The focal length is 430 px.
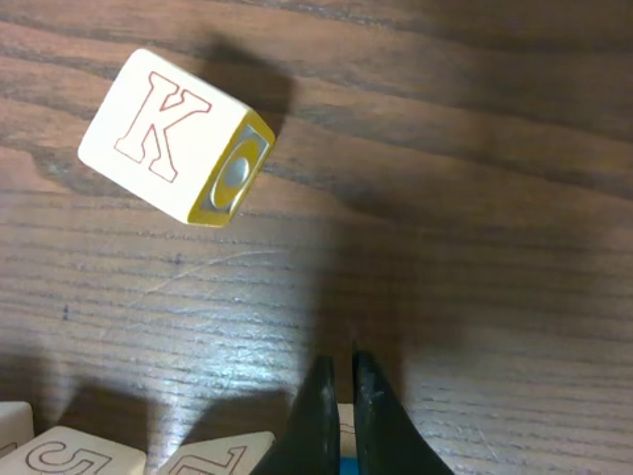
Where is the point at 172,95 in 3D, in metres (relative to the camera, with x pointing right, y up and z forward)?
(-0.031, 0.031, 0.095)

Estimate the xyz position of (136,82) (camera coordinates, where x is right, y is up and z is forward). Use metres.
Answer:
(-0.040, 0.034, 0.095)

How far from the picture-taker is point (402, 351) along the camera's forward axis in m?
0.118

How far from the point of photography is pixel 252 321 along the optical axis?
0.123 m

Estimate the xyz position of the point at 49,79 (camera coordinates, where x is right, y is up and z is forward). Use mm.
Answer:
(-80, 48, 131)

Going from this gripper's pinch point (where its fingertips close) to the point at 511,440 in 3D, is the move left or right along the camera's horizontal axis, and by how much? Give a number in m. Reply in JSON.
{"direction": "right", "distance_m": 0.049}

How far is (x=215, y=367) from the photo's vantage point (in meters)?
0.124

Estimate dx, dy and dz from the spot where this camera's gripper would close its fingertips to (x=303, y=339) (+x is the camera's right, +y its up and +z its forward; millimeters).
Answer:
(-7, 6, 26)

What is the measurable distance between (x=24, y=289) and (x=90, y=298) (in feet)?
0.070

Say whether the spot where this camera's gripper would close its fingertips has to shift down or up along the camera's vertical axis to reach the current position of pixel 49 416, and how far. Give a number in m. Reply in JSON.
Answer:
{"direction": "down", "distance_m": 0.019}

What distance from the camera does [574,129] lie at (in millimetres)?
113

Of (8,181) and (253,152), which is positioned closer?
(253,152)

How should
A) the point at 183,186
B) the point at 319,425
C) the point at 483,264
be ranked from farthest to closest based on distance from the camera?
1. the point at 483,264
2. the point at 183,186
3. the point at 319,425

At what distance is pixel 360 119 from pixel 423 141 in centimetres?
1.9

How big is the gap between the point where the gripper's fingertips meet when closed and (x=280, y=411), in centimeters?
3.4

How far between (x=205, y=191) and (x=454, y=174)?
0.066 metres

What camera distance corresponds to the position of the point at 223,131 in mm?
93

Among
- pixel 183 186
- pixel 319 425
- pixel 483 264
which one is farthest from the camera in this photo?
pixel 483 264

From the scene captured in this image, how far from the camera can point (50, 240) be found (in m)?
0.131

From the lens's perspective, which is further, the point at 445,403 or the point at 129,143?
the point at 445,403

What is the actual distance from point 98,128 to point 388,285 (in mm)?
81

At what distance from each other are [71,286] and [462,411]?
118 millimetres

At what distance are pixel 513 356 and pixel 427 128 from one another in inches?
2.63

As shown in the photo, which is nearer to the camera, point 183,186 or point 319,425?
point 319,425

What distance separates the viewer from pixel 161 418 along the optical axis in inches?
4.97

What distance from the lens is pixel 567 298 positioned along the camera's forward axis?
112 millimetres

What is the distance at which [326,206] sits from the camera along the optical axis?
121mm
